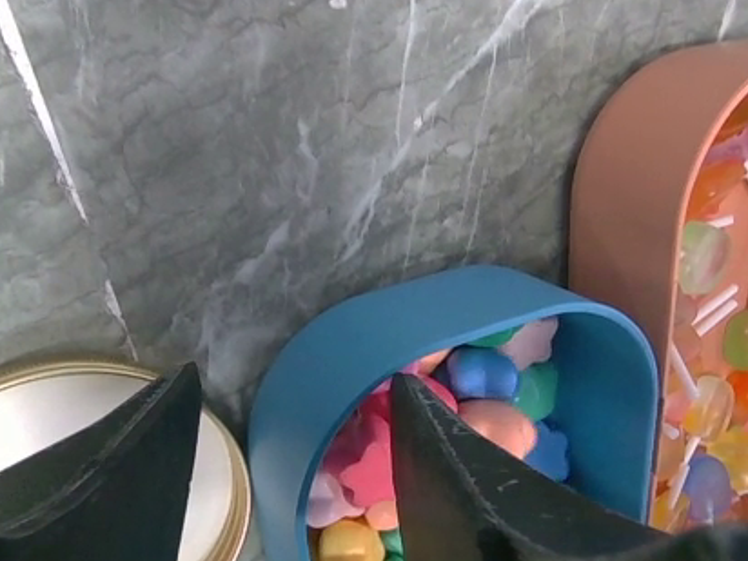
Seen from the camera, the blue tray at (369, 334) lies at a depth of 6.3 inches.
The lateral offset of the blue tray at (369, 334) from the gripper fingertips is 0.7 inches right.
